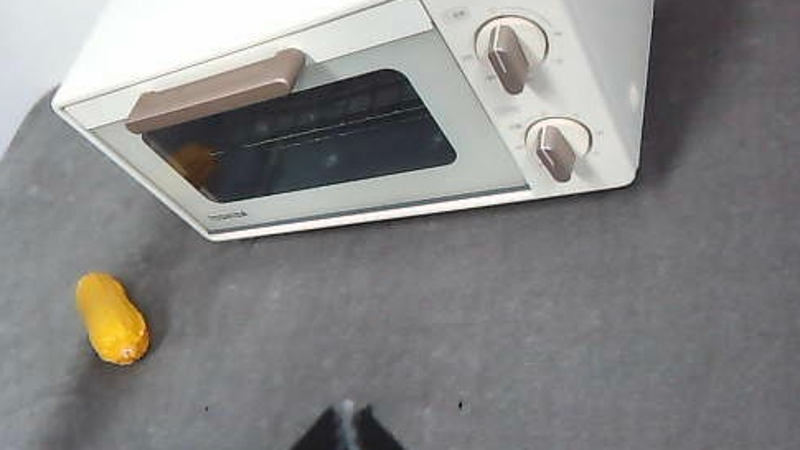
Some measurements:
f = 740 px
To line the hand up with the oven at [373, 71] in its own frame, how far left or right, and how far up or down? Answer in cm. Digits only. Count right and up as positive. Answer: 1.2, 3.1
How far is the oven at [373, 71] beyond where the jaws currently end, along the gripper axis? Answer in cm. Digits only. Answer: 32.4
